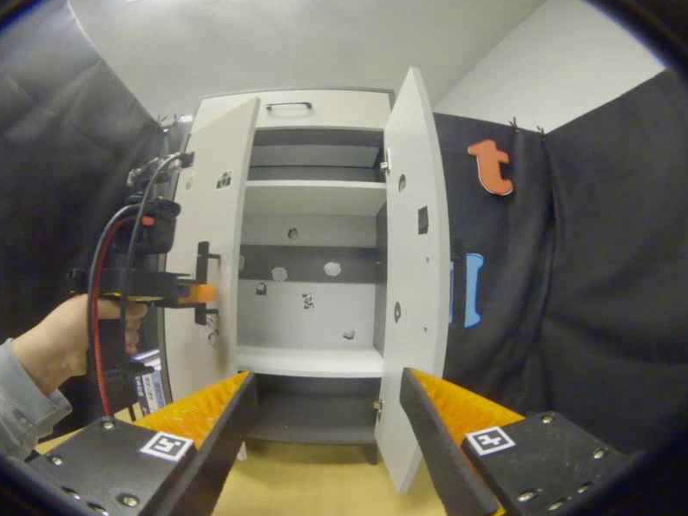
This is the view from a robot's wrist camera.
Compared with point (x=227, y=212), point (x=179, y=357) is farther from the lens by 0.06 meters.
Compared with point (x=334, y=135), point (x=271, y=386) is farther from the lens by 0.13 meters.
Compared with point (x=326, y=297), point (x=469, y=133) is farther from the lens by 0.21 meters.
